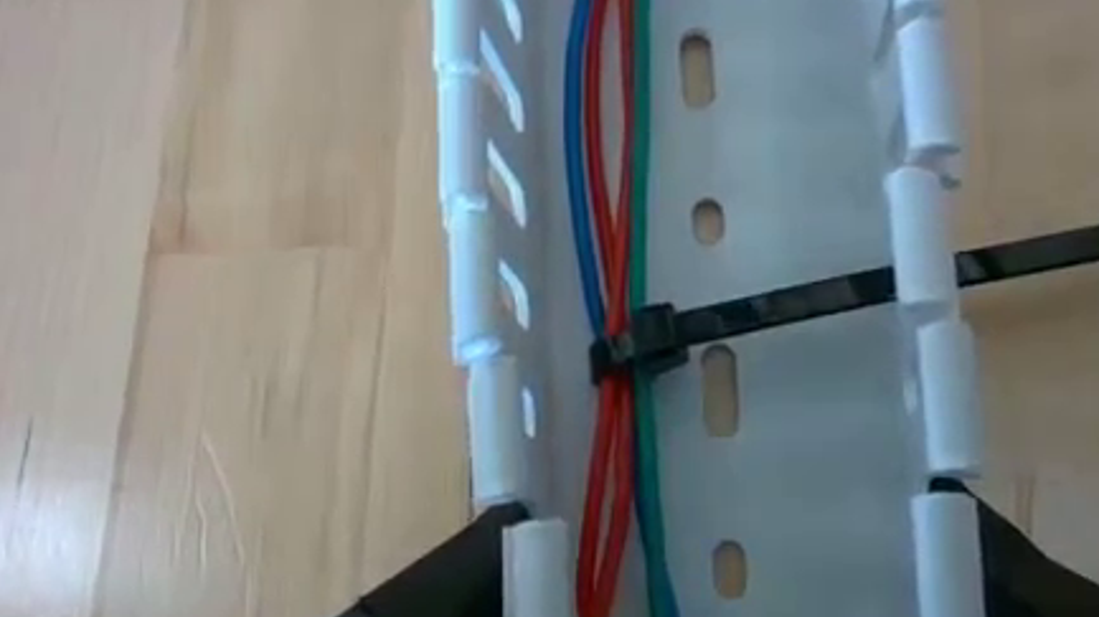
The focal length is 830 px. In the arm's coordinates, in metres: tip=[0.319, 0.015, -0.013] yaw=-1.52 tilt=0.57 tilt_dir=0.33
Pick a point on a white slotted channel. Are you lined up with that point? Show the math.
White slotted channel: at (805, 514)
Spot straight below the gripper: (729, 538)
Gap right in the picture ≈ 0.011 m
Gap up in the picture ≈ 0.003 m
Picture right, in the arm's axes = (cos(yaw), sin(yaw)) = (cos(-1.52), sin(-1.52)) = (0.051, -0.999)
Picture up, in the arm's axes = (-sin(yaw), cos(yaw)) = (0.999, 0.051)
Move = gap right × picture right + gap up × picture up = 0.011 × (0.051, -0.999) + 0.003 × (0.999, 0.051) = (0.004, -0.011) m
New position = tip + move = (0.319, 0.015) + (0.004, -0.011) = (0.323, 0.004) m
Distance to move = √(0.004² + (-0.011)²) = 0.012 m
Lined up (within 0.02 m)? 0.012 < 0.02, so yes
